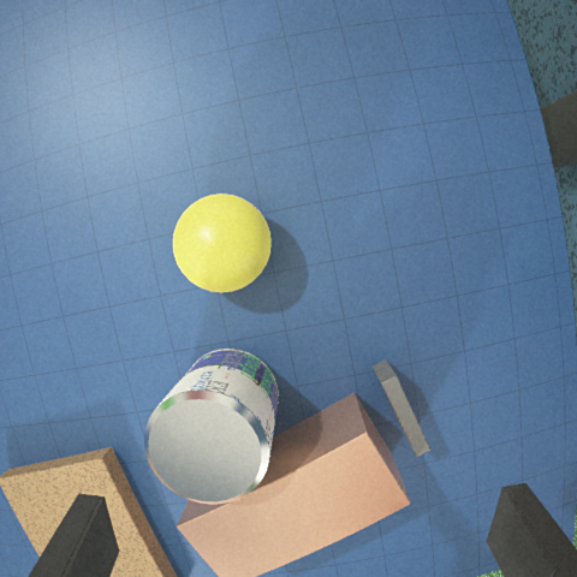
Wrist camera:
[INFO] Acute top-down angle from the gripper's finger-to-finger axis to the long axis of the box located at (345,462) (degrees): 31
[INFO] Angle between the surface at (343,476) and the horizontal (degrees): 0
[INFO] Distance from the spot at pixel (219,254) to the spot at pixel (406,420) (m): 0.17
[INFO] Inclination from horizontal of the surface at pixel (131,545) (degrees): 0
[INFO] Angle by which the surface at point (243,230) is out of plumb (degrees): 53
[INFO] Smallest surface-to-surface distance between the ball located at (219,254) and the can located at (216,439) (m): 0.05
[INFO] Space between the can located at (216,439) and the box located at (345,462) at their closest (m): 0.01
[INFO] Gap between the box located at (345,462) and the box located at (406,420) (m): 0.02
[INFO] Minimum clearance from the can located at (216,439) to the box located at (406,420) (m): 0.07
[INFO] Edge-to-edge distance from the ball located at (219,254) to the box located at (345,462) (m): 0.11
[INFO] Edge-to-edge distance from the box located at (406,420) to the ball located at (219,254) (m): 0.11
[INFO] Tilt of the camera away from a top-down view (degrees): 6
